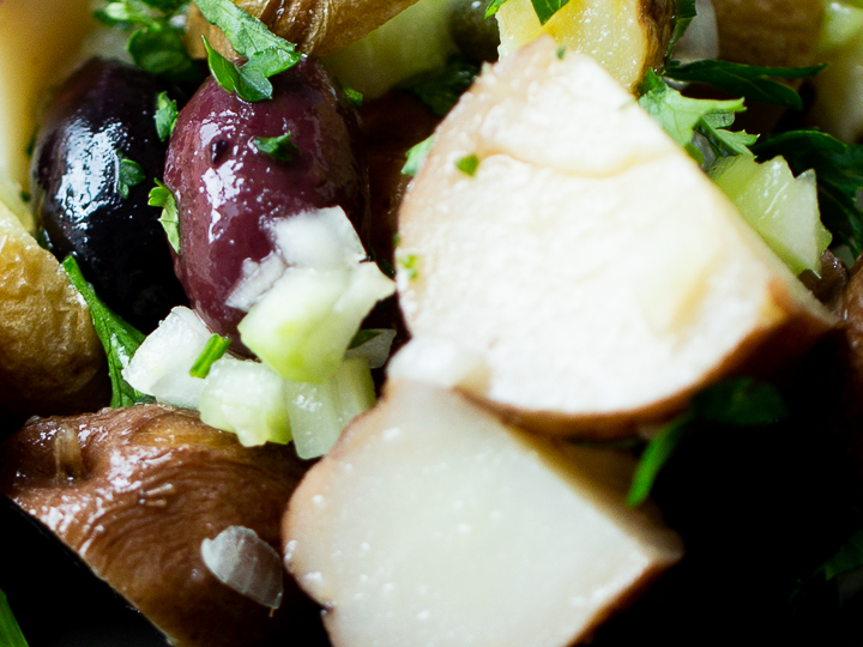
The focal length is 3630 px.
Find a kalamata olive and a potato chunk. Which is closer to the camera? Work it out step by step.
Kalamata olive: at (106, 187), depth ~ 36.0 cm
Potato chunk: at (583, 257), depth ~ 32.6 cm
Compare the depths: 32.6 < 36.0
Answer: potato chunk
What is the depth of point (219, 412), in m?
0.345
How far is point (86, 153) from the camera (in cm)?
36.2
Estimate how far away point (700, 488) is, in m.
0.341
